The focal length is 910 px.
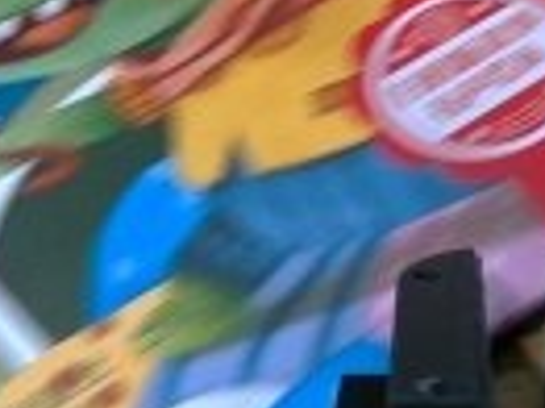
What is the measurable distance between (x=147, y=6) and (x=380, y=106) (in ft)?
0.175

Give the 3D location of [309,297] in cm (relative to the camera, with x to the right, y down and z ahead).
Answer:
(0.4, 1.0, 10.1)

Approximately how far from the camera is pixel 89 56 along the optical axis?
149mm

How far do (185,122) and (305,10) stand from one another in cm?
2.4

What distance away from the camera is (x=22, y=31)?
0.158 metres

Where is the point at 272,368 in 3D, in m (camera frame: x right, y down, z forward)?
(0.000, 0.018, 0.098)

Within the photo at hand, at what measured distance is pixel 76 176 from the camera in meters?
0.135

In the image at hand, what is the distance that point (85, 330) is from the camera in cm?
11.5

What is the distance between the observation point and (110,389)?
4.21 inches

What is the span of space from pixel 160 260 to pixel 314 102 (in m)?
0.029

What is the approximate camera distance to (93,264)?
122 millimetres

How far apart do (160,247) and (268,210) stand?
1.6 cm

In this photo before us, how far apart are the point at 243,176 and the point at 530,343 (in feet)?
0.145

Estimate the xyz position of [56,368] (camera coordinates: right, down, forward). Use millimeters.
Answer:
(-25, 20, 113)

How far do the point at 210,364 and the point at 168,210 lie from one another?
2.6cm

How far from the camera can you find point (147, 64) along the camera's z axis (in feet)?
0.468

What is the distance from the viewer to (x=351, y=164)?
11.0 cm

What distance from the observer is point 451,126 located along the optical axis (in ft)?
0.353
